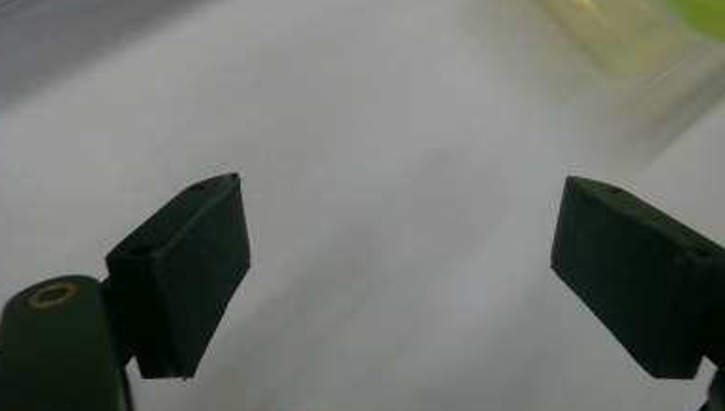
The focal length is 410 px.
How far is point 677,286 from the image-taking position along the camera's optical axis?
0.234 feet

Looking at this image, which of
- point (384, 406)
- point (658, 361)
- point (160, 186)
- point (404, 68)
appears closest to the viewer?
point (658, 361)

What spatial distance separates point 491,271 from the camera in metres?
0.153

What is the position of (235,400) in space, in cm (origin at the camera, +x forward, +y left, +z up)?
(13.4, 4.2, -6.4)

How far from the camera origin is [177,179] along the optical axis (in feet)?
0.516

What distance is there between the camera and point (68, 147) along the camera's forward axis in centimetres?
15.9

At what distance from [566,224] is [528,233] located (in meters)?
0.060

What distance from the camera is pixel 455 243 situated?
0.510 feet

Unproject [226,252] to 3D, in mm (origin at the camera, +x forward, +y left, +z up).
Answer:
(94, 31, -11)

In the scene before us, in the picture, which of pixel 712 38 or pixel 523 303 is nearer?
pixel 523 303

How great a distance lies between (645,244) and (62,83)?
0.206 meters

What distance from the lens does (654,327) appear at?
7.6 centimetres

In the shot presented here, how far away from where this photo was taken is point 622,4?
7.85 inches

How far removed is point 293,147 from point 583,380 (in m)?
0.138

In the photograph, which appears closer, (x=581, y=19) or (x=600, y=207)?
(x=600, y=207)

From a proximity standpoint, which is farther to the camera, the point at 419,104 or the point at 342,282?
the point at 419,104

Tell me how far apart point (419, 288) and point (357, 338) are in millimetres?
29

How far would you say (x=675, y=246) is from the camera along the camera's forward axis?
7.1 cm

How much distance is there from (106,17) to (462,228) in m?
0.176

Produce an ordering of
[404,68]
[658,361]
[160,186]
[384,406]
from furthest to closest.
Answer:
1. [404,68]
2. [160,186]
3. [384,406]
4. [658,361]

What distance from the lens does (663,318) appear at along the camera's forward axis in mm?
74

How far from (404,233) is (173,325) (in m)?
0.097

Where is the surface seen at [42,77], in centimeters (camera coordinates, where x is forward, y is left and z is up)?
(16.8, 12.9, 5.2)
